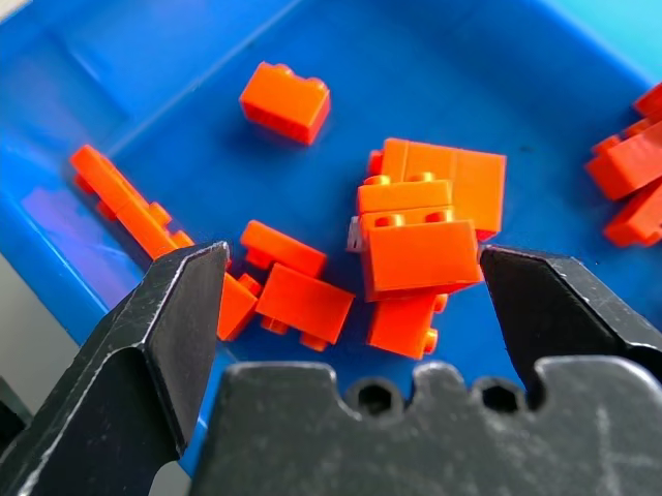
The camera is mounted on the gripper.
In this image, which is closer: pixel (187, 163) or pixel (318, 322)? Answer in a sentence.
Pixel (318, 322) is the nearer one.
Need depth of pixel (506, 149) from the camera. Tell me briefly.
Looks like 170 mm.
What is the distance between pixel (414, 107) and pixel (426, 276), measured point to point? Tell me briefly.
About 91 mm, straight-line.
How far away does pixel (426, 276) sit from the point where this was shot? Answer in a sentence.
I'd estimate 119 mm.
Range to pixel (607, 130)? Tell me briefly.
167 mm or so.
